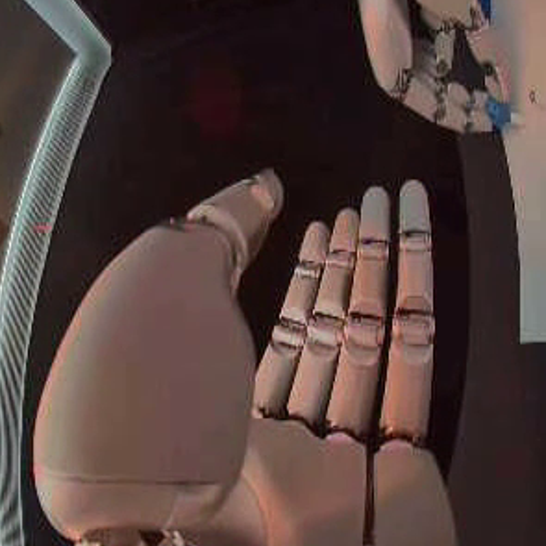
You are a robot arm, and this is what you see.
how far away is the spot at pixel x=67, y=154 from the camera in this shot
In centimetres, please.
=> Approx. 93.6 centimetres.
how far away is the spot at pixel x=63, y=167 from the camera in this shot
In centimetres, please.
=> Approx. 92.6 centimetres.
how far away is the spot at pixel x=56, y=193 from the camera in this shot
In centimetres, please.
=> Approx. 90.5 centimetres.
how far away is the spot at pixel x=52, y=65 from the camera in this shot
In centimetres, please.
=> Approx. 81.7 centimetres.
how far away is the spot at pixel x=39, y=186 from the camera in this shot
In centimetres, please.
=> Approx. 84.0 centimetres.
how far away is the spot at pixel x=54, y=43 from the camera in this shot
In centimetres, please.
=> Approx. 79.1 centimetres.
